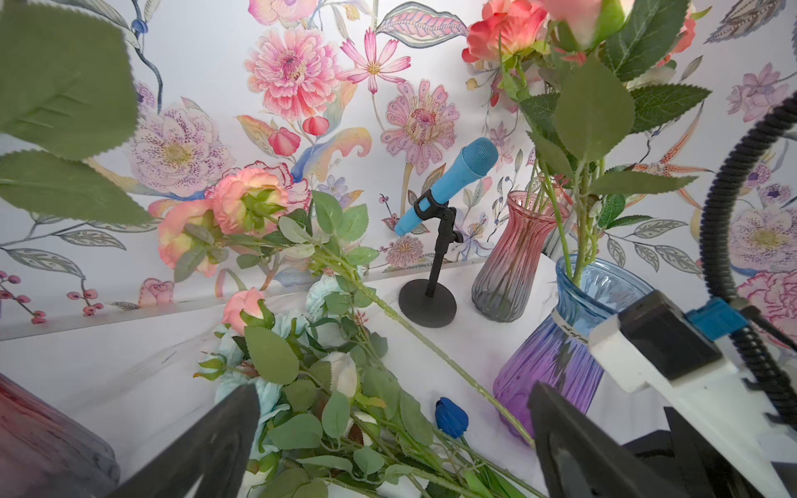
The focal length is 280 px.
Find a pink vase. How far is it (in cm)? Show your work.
Position in the image: (502, 286)
Opposite edges: (490, 319), (535, 199)
Span in pixels = sqrt((535 - 490)^2 + (319 - 199)^2) = 128 px
Physical span: about 22.0 cm
Distance from the camera = focal length * physical span / span in pixels = 280 * 22.0 / 128 = 48.1 cm
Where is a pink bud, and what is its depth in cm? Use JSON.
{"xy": [316, 125], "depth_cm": 42.7}
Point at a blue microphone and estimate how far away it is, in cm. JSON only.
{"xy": [477, 158], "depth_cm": 37.4}
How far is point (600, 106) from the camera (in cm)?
16.6
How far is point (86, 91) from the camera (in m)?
0.101
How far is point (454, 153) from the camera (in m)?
0.547
